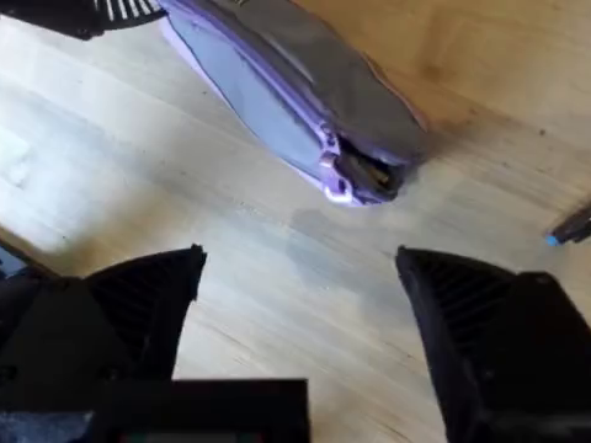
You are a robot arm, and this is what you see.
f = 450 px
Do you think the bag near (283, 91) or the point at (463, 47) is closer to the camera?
bag near (283, 91)

